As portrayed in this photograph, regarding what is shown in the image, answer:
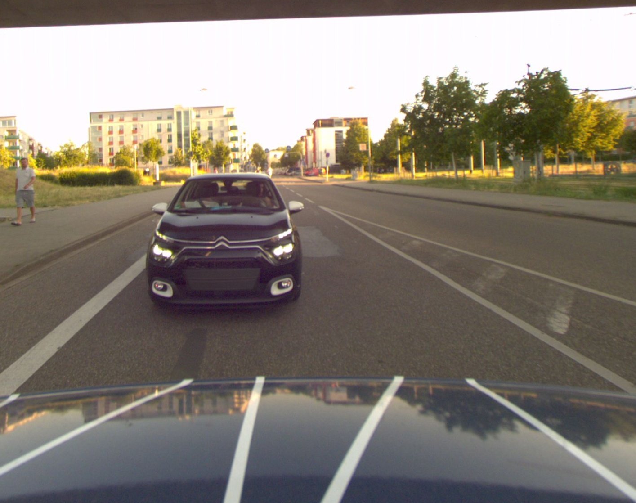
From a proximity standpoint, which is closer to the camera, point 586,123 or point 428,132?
point 428,132

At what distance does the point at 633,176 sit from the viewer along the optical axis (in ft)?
109

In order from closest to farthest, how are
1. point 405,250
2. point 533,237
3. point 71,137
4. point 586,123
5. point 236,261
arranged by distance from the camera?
point 236,261, point 405,250, point 533,237, point 586,123, point 71,137

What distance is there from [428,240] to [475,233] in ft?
5.32

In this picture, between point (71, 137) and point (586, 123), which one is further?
point (71, 137)

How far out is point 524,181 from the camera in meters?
22.0

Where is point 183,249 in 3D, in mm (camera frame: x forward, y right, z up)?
(4006, -1350, 23)

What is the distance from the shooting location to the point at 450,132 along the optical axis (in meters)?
25.5

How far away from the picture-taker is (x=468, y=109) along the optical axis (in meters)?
25.9

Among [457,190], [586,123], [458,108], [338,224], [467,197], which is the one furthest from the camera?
[586,123]

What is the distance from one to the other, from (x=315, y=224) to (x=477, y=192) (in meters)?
12.8

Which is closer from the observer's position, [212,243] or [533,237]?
[212,243]

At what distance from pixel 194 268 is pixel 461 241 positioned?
6963mm

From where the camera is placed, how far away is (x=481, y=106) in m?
24.9

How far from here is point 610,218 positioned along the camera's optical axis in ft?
40.8

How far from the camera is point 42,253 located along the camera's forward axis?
282 inches

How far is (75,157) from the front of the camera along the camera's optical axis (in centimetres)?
6232

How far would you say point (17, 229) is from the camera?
9.49 m

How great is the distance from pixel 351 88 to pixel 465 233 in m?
28.6

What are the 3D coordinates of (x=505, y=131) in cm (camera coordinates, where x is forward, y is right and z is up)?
(2232, 970, 639)

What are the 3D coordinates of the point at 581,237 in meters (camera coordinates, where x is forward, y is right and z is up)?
(10.22, 5.81, 0.43)

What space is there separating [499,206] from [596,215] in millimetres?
3299

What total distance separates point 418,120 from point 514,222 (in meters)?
17.4
